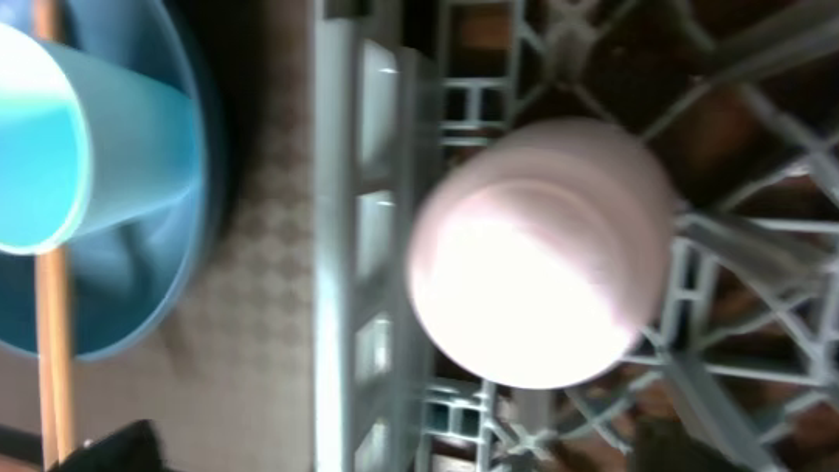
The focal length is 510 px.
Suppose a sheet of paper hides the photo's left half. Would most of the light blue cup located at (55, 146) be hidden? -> Yes
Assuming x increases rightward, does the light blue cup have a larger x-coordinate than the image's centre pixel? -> No
